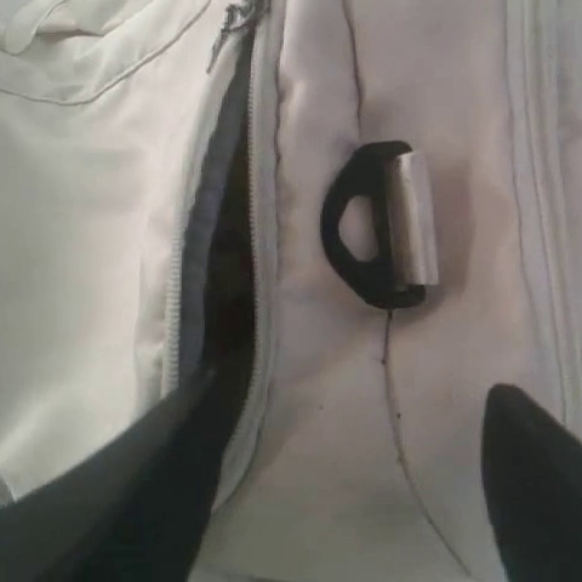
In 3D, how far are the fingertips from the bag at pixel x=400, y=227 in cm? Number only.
8.1
